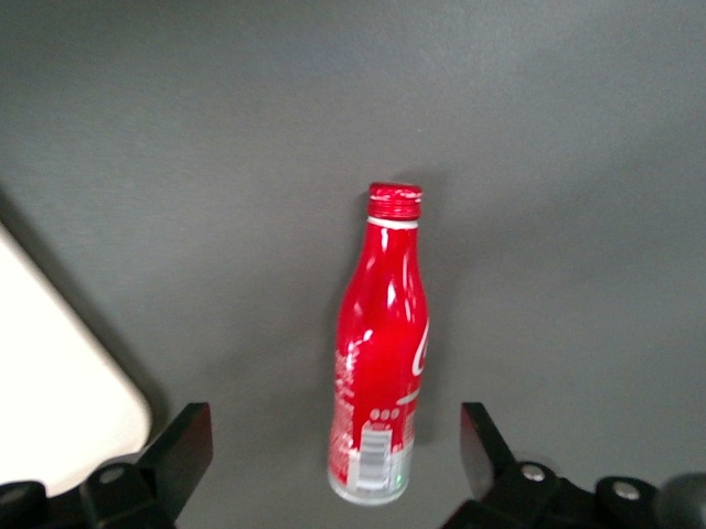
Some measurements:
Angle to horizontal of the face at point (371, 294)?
~29 degrees
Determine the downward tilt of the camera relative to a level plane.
~75 degrees
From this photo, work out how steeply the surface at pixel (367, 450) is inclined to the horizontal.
~7 degrees
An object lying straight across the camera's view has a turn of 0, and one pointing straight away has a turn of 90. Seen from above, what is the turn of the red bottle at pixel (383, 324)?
~86 degrees
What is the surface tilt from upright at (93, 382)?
~88 degrees
